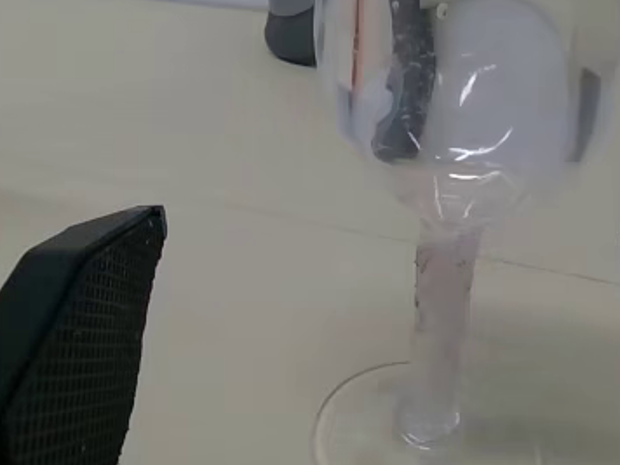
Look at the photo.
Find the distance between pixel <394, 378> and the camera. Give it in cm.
25.3 centimetres.
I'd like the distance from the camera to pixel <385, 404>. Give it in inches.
9.6 inches.
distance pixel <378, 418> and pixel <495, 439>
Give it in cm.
3.8 centimetres.
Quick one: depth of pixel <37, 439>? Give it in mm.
64 millimetres.
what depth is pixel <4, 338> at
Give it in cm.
6.5 centimetres.
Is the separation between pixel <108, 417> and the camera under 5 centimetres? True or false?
False.
